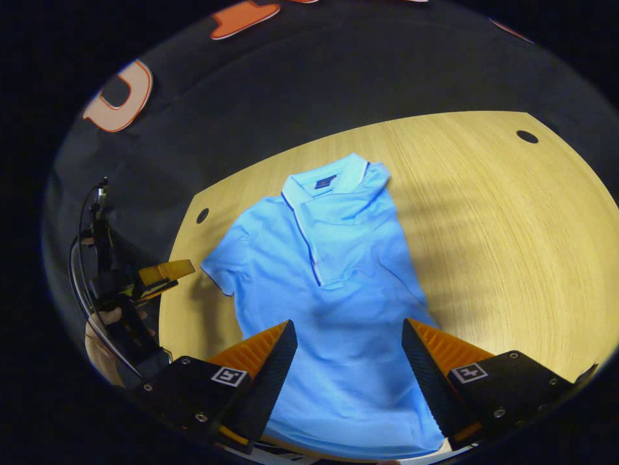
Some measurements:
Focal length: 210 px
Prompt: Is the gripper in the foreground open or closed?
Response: The gripper is open.

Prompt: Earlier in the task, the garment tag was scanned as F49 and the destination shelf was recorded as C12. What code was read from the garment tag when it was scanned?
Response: The garment tag was scanned as F49.

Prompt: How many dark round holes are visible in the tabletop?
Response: Two holes

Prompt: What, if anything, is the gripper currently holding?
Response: Nothing

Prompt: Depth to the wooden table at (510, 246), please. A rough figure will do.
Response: 16 centimetres

